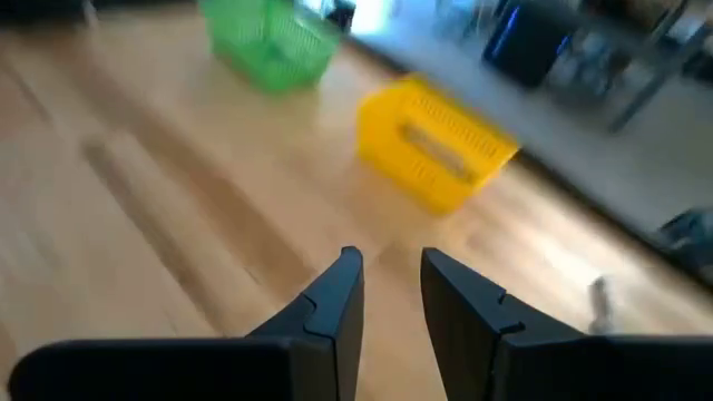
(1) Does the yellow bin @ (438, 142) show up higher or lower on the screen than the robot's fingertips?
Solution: Higher
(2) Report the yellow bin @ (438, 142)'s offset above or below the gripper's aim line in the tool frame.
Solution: Down 32 mm
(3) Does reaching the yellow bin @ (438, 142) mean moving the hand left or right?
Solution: Right
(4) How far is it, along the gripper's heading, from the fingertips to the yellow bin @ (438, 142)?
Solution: 347 mm
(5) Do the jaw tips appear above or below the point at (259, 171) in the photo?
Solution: Below
